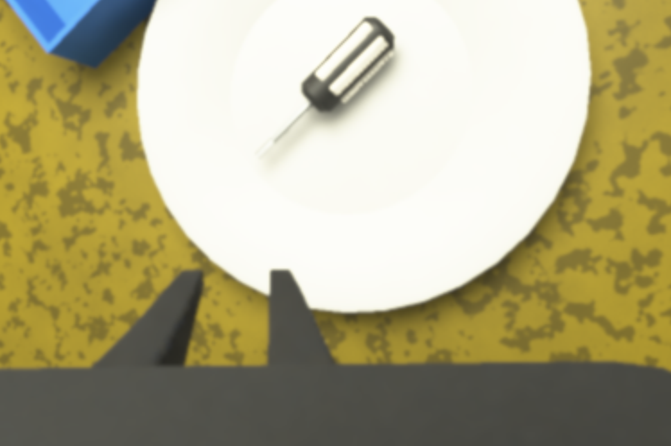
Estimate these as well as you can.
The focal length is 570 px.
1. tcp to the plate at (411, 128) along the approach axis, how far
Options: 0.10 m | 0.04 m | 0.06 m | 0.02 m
0.10 m
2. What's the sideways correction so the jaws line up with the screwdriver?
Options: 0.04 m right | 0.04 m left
0.04 m right
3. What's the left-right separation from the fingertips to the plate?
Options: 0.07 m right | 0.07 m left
0.07 m right
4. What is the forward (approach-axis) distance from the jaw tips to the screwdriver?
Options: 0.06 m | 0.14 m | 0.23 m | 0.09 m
0.09 m
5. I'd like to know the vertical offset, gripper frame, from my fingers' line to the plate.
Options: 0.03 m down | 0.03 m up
0.03 m up
